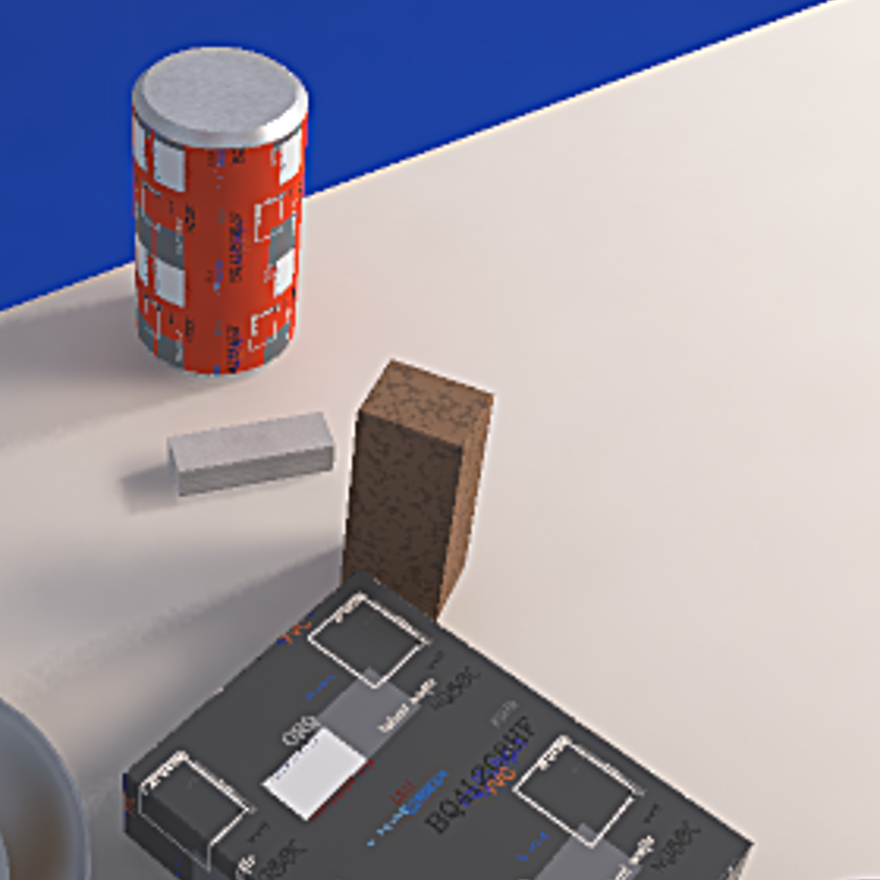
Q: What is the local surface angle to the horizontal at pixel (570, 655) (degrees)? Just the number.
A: 0
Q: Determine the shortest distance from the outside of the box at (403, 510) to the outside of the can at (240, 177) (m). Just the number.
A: 0.095
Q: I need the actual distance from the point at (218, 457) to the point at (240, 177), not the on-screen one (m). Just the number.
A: 0.106
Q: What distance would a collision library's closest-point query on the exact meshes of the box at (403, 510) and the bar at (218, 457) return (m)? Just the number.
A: 0.035
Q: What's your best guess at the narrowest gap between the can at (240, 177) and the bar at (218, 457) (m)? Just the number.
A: 0.038
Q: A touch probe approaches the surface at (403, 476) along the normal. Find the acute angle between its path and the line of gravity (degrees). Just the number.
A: 90
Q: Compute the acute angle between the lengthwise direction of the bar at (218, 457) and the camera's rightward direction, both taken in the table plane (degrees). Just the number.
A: 19
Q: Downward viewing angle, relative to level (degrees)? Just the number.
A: 45
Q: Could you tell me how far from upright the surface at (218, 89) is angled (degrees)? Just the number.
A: 90
